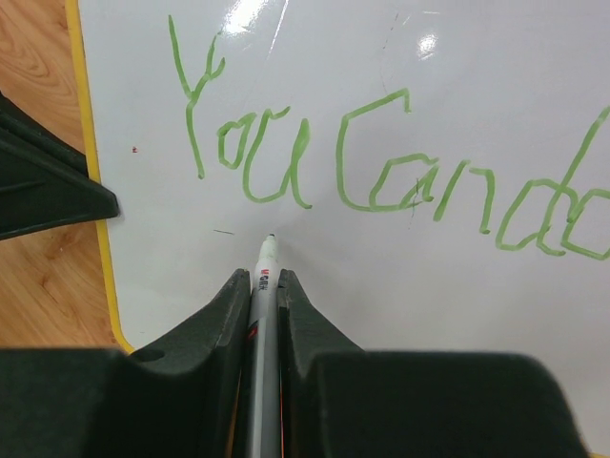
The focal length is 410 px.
Q: how far away is the spot at pixel (109, 249) from the camera in this shot
[cm]
A: 21.9 centimeters
Q: Depth reading at the spot at pixel (500, 304), in cm?
A: 20.0 centimeters
Q: From this vantage point, how far off is the spot at pixel (341, 153), in cm?
A: 17.7 centimeters
Q: The spot at pixel (366, 268) is how far from the camera, in cm?
A: 20.1 centimeters
Q: Say whether the spot at pixel (351, 151) is located less than 30 centimeters from the camera that shot this.
A: yes
